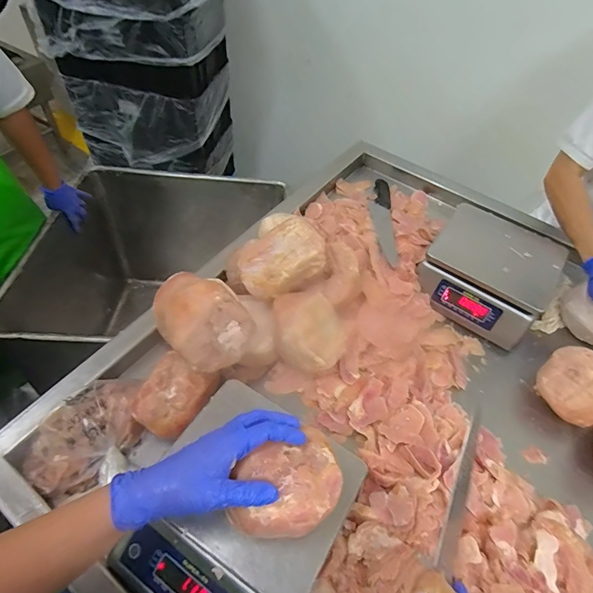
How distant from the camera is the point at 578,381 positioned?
671mm

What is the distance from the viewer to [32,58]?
2.015 metres

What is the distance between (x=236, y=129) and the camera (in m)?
1.749

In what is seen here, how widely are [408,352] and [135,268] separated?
121.9 centimetres

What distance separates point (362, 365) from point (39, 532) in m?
0.496

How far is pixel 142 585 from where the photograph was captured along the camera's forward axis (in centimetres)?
48.8

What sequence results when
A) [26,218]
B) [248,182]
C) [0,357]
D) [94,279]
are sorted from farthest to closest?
[94,279] > [248,182] > [0,357] > [26,218]

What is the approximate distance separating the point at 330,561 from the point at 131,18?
141.8 centimetres

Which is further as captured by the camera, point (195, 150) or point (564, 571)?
point (195, 150)

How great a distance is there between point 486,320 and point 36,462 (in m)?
0.761

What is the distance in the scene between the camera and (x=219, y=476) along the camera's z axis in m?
0.385

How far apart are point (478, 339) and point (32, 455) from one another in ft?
2.511

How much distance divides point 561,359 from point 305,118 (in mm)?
1478

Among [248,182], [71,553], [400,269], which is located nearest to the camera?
[71,553]

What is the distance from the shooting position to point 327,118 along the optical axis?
1.836 m

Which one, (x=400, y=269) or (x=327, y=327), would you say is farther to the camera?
(x=400, y=269)

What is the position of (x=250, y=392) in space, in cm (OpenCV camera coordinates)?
(-6.4, 13.2, 56.7)

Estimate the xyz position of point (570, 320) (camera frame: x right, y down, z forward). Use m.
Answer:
(0.533, 0.047, 0.804)

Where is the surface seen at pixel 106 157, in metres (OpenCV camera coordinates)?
(-0.743, -0.545, 1.612)

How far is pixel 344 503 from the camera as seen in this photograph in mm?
490

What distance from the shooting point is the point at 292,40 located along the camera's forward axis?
1589 mm

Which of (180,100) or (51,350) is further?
(180,100)

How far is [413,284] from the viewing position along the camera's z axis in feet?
2.566
